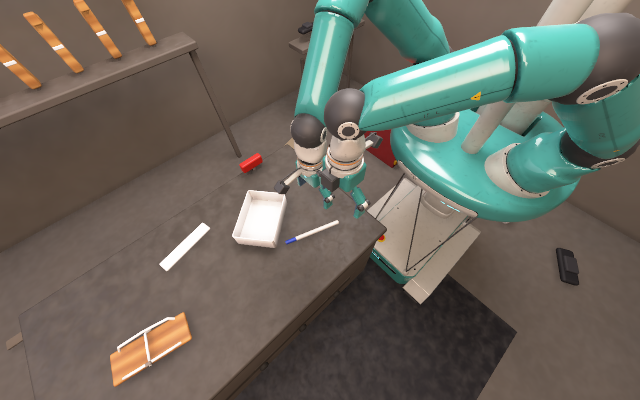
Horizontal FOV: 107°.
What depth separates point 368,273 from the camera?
132.3 cm

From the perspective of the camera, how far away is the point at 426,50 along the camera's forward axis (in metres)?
0.554

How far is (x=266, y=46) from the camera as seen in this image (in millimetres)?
1774

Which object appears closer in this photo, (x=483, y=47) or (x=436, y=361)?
(x=483, y=47)

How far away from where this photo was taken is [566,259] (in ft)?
4.237

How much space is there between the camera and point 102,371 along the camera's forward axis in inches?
27.28

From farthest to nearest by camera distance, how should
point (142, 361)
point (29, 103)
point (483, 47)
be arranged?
point (29, 103)
point (142, 361)
point (483, 47)

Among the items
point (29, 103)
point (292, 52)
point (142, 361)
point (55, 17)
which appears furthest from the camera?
point (292, 52)

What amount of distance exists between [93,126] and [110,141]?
0.120 m

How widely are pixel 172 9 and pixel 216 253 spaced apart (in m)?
1.350

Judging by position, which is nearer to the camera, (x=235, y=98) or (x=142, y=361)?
(x=142, y=361)

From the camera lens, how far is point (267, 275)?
825mm

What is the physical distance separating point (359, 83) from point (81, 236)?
2401mm

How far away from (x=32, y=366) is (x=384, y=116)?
116.9 centimetres

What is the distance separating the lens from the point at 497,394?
1.040 meters

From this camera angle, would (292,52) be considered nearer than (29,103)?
No

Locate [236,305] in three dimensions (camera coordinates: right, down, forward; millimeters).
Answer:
(-270, 341, 777)

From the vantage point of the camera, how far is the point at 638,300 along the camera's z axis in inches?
48.02

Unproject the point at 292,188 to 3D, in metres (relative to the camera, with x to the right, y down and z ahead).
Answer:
(-0.116, -0.049, 1.015)

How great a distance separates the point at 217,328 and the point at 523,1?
1924 mm

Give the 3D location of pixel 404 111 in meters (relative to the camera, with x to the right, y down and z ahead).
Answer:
(0.107, -0.112, 0.304)

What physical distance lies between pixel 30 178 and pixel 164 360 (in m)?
1.430

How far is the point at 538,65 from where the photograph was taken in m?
0.251
